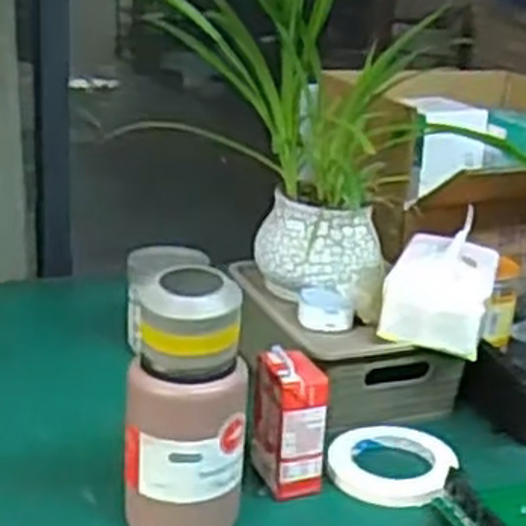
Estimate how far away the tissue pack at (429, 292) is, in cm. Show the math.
Opposite edges: (469, 204), (434, 350)
Real size ≈ 14.4 cm
Size in the image = √((469 − 434)² + (350 − 204)²) = 150 px
Focal length ≈ 990 px
Distance = focal length × real size / size in the image = 990 × 14.4 / 150 = 95.0 cm
